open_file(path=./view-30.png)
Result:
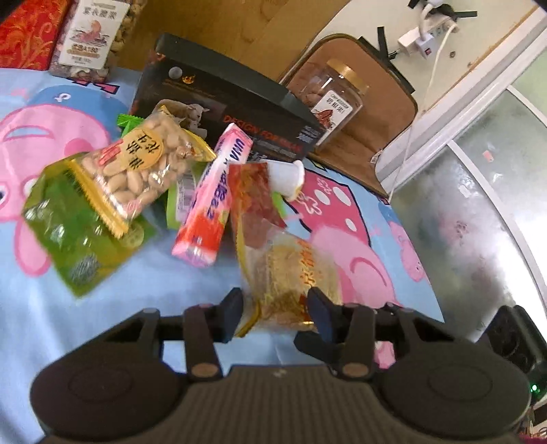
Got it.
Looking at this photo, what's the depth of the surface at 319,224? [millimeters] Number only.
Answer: 292
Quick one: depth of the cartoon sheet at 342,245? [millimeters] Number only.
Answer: 296
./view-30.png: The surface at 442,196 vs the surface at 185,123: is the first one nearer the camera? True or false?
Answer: false
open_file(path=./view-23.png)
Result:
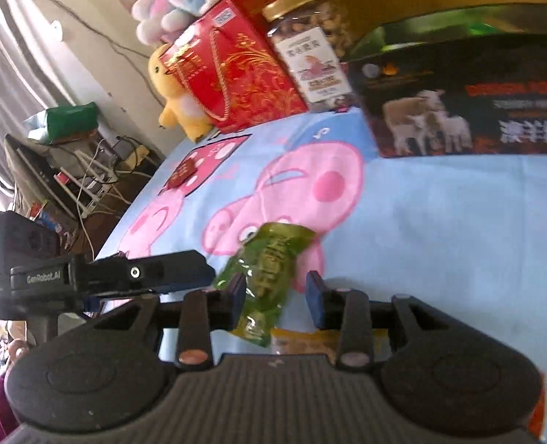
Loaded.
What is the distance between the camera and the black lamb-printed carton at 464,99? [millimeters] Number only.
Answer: 120
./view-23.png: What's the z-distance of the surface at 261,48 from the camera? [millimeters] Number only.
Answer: 286
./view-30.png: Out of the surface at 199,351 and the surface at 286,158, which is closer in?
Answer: surface at 199,351
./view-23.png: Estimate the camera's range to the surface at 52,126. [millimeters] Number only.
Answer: 544
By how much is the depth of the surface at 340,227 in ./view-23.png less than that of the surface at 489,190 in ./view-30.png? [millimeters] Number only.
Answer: 264
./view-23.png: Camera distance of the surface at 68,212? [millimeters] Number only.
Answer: 610
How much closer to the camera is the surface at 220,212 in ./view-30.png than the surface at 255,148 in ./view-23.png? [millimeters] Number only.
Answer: 181
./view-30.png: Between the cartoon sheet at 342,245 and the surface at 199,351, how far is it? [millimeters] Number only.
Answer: 251
